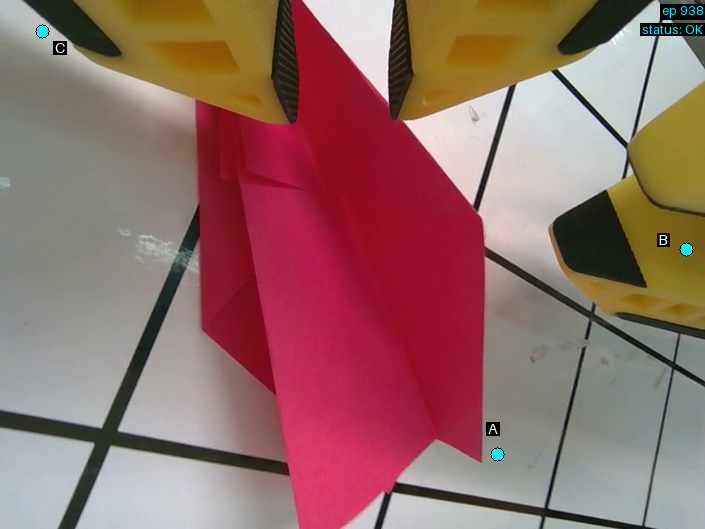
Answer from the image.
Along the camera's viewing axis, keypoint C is 4.2in out.
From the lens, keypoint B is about 4.5in away.
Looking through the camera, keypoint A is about 7.5in away.
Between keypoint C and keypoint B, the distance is 6.9in.
